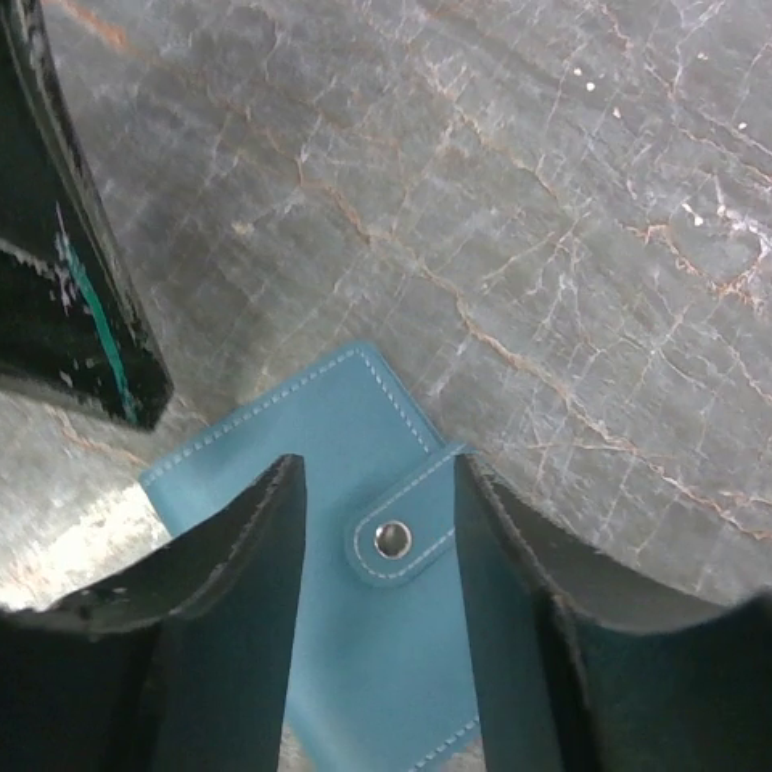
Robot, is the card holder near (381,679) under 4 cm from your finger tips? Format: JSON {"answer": false}
